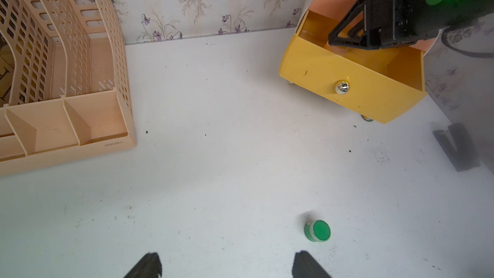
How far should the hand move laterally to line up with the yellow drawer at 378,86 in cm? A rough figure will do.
24 to the right
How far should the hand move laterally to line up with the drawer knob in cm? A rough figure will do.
20 to the right
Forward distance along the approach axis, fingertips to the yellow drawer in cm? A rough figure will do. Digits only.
27
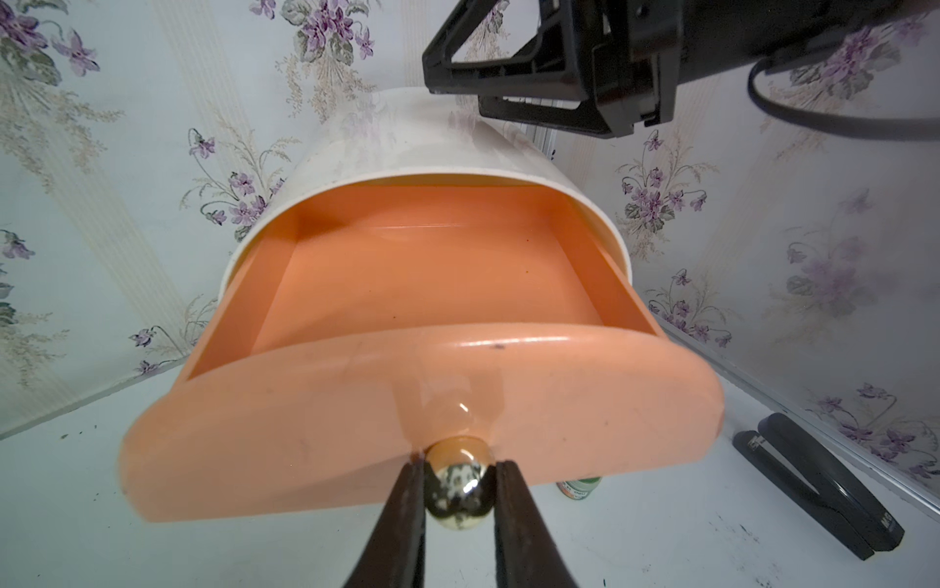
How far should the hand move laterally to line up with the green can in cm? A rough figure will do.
9 to the right
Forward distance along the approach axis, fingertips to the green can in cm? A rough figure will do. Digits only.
11
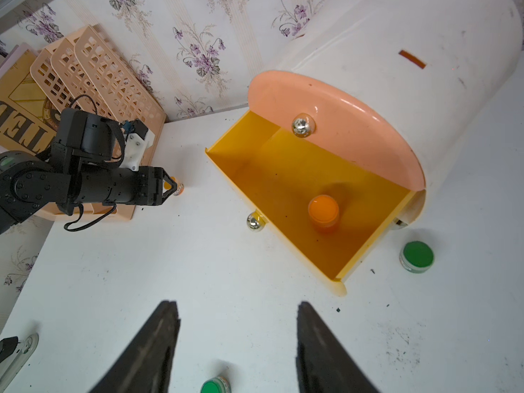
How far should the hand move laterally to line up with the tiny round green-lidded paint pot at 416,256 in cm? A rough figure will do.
23 to the right
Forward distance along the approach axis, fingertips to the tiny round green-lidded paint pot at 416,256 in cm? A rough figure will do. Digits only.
17
